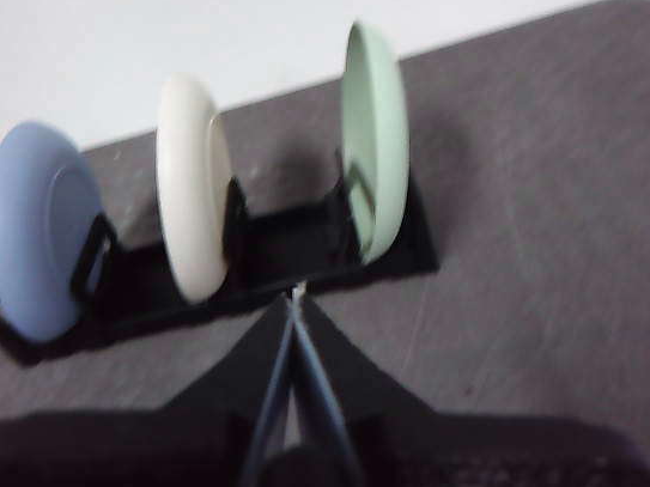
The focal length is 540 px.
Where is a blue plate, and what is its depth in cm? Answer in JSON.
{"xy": [38, 226], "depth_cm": 42.5}
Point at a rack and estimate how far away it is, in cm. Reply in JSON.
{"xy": [286, 238], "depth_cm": 54.1}
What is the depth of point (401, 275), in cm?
46.4
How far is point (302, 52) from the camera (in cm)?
75.6
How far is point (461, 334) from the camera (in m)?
0.407
